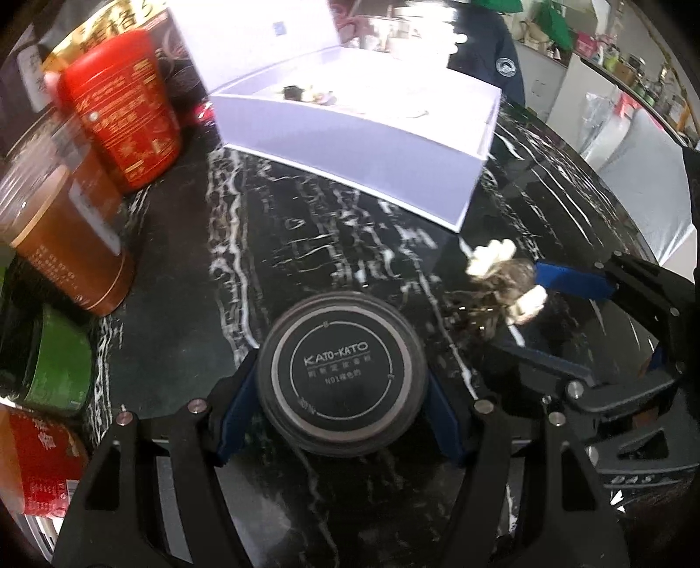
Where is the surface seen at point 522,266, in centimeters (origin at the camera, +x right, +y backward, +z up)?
(8.5, -10.5, 0.6)

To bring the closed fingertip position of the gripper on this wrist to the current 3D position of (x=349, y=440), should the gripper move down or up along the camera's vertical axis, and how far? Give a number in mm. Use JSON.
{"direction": "down", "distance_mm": 21}

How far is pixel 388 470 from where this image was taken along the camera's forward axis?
3.91 inches

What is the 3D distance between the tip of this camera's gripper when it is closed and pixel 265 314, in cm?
4.4

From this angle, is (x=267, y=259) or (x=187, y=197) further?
(x=187, y=197)

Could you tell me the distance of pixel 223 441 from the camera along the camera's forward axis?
64 mm

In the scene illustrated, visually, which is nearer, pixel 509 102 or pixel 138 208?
pixel 138 208

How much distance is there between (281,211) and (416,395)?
0.14m

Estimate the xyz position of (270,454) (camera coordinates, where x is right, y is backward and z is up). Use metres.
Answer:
(-0.033, -0.102, -0.081)

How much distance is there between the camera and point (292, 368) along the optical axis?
95mm

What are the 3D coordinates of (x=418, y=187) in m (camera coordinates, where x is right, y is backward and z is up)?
(0.049, -0.160, 0.059)

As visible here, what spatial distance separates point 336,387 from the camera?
0.09 metres

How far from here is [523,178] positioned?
211 millimetres

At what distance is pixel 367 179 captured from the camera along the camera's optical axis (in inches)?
7.00

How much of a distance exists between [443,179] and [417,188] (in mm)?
21

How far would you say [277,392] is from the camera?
9.1cm

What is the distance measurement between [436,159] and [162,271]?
0.19 meters

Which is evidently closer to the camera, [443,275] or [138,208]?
[443,275]

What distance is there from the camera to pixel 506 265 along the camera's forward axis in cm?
10.7

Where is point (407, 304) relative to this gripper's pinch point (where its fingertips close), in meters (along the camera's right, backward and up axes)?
(0.037, -0.012, 0.021)

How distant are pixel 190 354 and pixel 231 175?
0.15 metres

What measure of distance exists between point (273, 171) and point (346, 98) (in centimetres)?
16.3

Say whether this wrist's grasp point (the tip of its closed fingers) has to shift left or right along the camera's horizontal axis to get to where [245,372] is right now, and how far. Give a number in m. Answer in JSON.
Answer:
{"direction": "left", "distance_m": 0.037}

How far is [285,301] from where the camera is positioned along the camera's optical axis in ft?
0.47

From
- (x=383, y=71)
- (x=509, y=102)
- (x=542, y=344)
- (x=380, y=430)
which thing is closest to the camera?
(x=380, y=430)

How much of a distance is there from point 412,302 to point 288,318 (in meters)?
0.07

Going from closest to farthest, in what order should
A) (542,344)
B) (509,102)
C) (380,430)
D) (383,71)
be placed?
1. (380,430)
2. (542,344)
3. (383,71)
4. (509,102)
